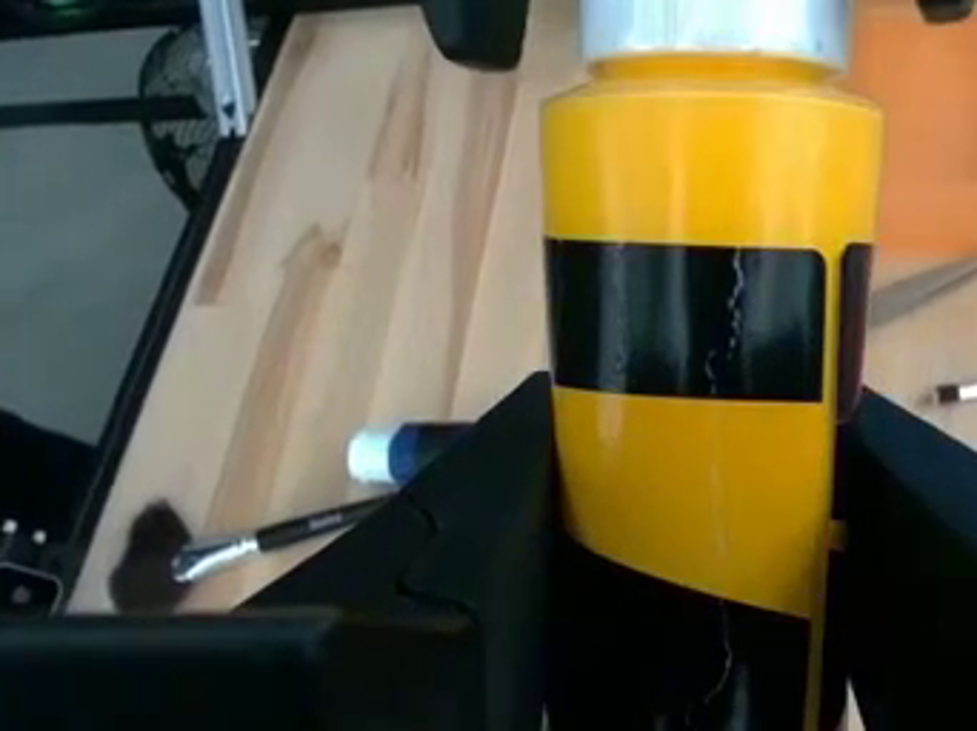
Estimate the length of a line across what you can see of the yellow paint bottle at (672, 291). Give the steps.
Real size ≈ 2.8 cm
Endpoints: (549, 291), (864, 291)
Apparent size = 864 - 549 = 315 px
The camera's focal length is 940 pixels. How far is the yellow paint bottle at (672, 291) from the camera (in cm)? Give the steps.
Distance = focal length × real size / apparent size = 940 × 2.8 / 315 = 8.4 cm
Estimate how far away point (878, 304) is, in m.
0.463
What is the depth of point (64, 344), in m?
1.670
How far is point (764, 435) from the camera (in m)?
0.078
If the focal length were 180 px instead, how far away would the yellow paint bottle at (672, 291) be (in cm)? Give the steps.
Distance = focal length × real size / apparent size = 180 × 2.8 / 315 = 1.6 cm
